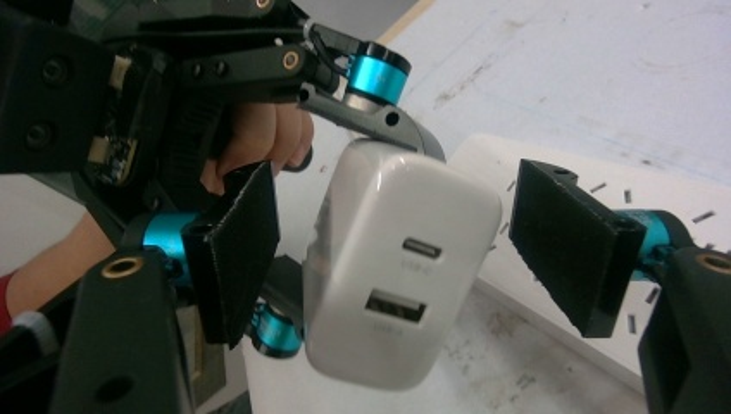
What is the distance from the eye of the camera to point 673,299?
0.074 metres

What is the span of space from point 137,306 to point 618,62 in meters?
0.312

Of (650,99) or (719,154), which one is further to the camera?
(650,99)

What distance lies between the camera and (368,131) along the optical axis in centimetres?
8.4

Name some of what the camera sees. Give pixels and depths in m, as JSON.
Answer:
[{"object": "charger", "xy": [397, 266], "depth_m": 0.060}]

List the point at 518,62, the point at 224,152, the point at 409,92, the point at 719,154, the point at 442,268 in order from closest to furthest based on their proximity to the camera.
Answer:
the point at 442,268, the point at 224,152, the point at 719,154, the point at 518,62, the point at 409,92

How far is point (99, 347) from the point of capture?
60mm

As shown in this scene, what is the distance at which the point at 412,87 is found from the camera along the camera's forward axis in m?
0.395

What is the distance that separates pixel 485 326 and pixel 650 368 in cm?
13.1

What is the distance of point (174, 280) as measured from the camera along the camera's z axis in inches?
3.45

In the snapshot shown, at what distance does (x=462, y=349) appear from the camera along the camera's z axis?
0.677 ft

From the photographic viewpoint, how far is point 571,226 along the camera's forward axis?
0.097m

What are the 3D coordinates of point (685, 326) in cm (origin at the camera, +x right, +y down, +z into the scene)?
(5.9, 2.2, 6.8)

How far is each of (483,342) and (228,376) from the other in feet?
4.881

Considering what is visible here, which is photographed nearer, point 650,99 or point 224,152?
point 224,152

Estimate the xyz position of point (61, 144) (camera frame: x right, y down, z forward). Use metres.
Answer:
(-0.083, -0.017, 0.101)

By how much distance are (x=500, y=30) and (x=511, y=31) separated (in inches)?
0.61

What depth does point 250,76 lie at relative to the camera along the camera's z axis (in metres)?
0.095
